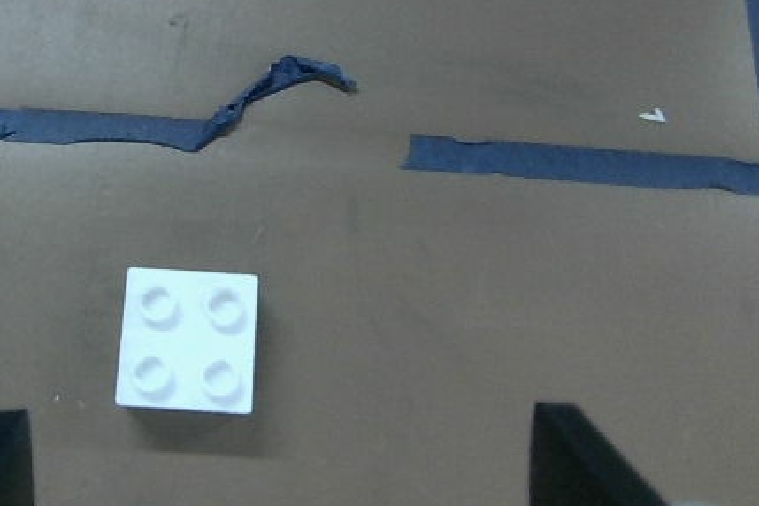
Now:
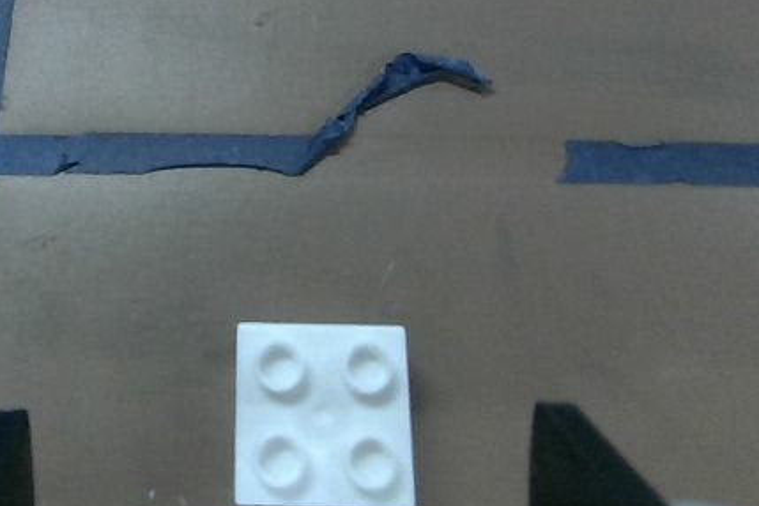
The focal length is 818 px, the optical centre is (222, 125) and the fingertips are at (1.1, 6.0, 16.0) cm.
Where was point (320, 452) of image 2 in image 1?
[182, 368]
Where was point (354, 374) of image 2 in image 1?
[214, 310]
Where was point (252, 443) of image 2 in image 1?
[131, 359]
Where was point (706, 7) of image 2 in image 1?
[540, 31]
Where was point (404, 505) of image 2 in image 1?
[243, 409]
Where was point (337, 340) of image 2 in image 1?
[204, 284]
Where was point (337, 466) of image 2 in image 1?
[194, 378]
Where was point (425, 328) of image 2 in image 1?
[282, 277]
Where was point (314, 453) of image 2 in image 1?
[177, 369]
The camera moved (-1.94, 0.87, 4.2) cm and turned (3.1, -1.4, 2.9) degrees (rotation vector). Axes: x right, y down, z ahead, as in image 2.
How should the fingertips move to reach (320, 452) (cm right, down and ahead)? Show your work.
In image 1: (182, 368)
Lens distortion: small
With the camera's turn undone = (182, 368) rotated by (-3.1, 1.4, -2.9) degrees = (215, 418)
Parallax in x = 215 - 320 = -105 px
Pixels from centre = 215 - 222 = -7 px
Depth = (focal length × move right - pixels from centre × move ahead) / parallax = (818 × (-1.94) - (-7) × 4.2) / (-105) = (-1586.92 - (-29.4)) / (-105) = -1557.52 / (-105) = 14.8 cm
Right of the camera = (x - centre x) × depth / focal length = (320 - 222) × 14.8 / 818 = 1.8 cm
Down from the camera = (y - centre y) × depth / focal length = (452 - 125) × 14.8 / 818 = 5.9 cm
From the fingertips = (right, down, depth) - fingertips = (1.8, 5.9, 14.8) - (1.1, 6.0, 16.0) = (0.7, -0.1, -1.2) cm
If I closed now, would that point be between the fingertips? yes
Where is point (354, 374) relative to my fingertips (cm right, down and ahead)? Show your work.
In image 1: (214, 310)
Lens distortion: small
With the camera's turn undone = (214, 310) rotated by (-3.1, 1.4, -2.9) degrees = (245, 357)
Parallax in x = 245 - 354 = -109 px
Pixels from centre = 245 - 222 = 23 px
Depth = (focal length × move right - pixels from centre × move ahead) / parallax = (818 × (-1.94) - 23 × 4.2) / (-109) = (-1586.92 - 96.6) / (-109) = -1683.52 / (-109) = 15.4 cm
Right of the camera = (x - centre x) × depth / focal length = (354 - 222) × 15.4 / 818 = 2.5 cm
Down from the camera = (y - centre y) × depth / focal length = (374 - 125) × 15.4 / 818 = 4.7 cm
From the fingertips = (right, down, depth) - fingertips = (2.5, 4.7, 15.4) - (1.1, 6.0, 16.0) = (1.4, -1.3, -0.6) cm
If I closed now, would that point be between the fingertips? maybe
